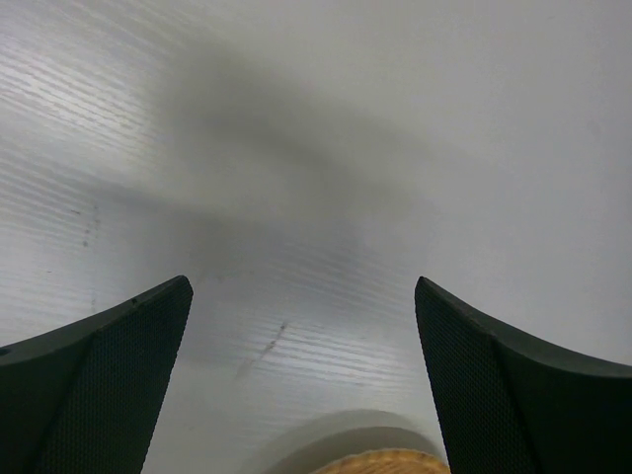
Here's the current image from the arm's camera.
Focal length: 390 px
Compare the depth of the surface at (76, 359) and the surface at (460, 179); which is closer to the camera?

surface at (76, 359)

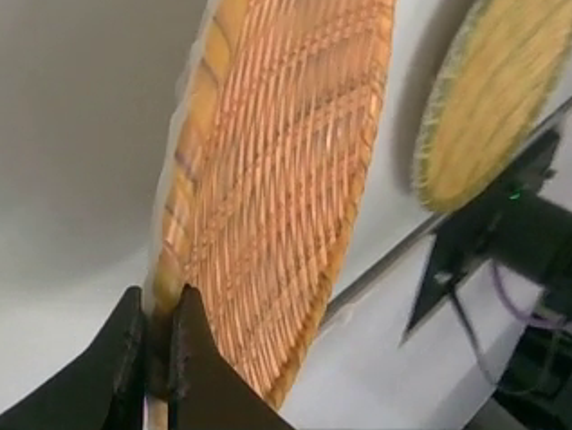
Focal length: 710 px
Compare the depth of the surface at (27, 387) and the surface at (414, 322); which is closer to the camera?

surface at (27, 387)

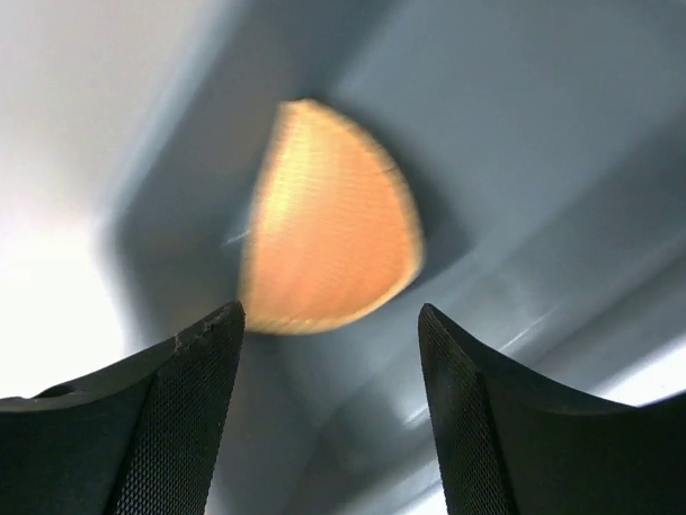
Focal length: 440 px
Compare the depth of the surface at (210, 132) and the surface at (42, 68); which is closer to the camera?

surface at (42, 68)

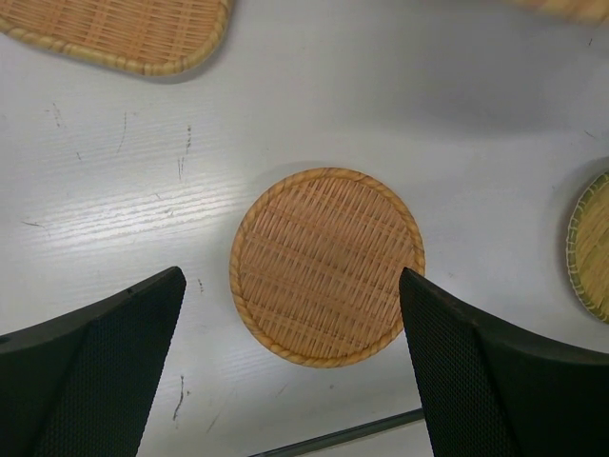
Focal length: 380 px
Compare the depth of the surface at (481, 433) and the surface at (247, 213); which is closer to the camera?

surface at (481, 433)

